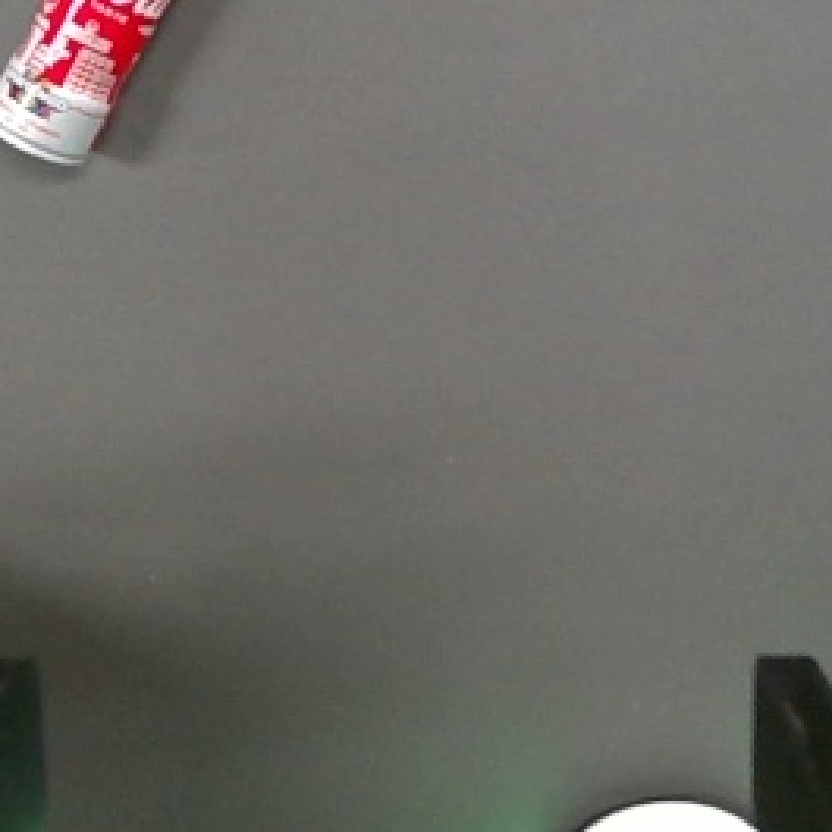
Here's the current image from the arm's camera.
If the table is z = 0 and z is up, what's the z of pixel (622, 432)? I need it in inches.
Its height is 0.0 inches.
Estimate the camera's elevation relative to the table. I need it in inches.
The camera is at 24.4 inches.
